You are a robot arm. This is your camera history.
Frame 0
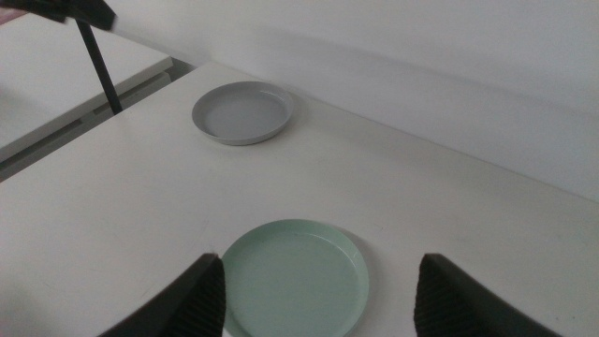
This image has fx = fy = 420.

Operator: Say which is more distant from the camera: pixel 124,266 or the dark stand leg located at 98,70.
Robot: I'd go with the dark stand leg located at 98,70.
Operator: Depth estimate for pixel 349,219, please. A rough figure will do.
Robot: Pixel 349,219 sits about 59 cm away.
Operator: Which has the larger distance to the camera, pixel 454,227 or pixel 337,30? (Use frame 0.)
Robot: Pixel 337,30 sits farther back.
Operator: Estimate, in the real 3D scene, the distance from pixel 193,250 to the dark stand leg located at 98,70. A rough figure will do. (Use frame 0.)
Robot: 40 cm
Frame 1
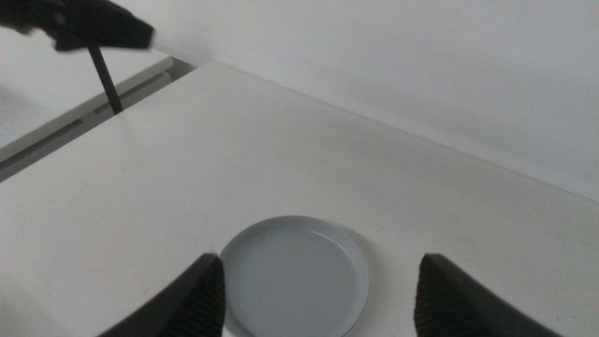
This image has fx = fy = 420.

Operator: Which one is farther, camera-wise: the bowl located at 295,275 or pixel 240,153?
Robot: Pixel 240,153 is more distant.
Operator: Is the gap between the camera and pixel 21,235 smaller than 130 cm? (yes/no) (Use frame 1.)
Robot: yes
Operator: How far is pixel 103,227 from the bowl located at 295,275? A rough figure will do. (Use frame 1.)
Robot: About 29 cm.
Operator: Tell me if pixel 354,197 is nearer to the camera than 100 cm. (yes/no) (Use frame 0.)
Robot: yes
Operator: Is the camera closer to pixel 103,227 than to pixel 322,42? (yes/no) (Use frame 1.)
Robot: yes
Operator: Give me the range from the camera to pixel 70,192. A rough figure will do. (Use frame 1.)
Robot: Roughly 66 cm.
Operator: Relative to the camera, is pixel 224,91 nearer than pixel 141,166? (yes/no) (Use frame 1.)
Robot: no
